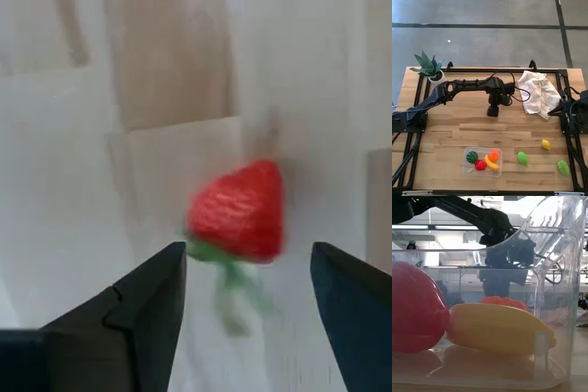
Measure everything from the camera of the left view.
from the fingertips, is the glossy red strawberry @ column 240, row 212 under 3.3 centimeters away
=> Yep
